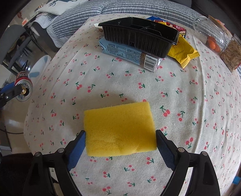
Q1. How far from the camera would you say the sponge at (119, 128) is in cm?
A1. Approx. 10.0 cm

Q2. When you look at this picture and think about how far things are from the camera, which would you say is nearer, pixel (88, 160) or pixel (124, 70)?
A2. Pixel (88, 160)

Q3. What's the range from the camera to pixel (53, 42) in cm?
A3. Approx. 53.8 cm

